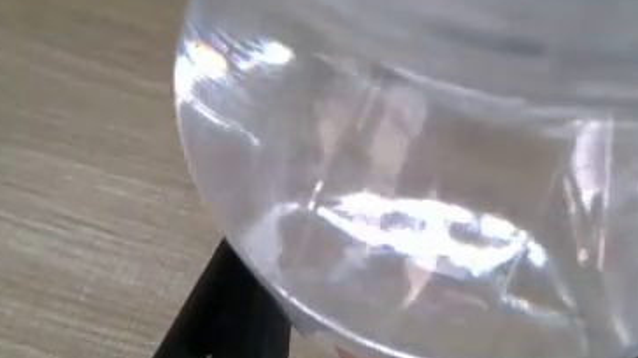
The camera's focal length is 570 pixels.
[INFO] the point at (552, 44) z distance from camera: 9.6 inches
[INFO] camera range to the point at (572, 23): 9.7 inches
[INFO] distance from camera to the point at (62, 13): 10.8 inches
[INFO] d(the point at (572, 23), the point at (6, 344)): 10.4 inches
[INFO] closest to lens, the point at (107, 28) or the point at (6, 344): the point at (6, 344)
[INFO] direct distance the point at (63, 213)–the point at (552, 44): 8.5 inches
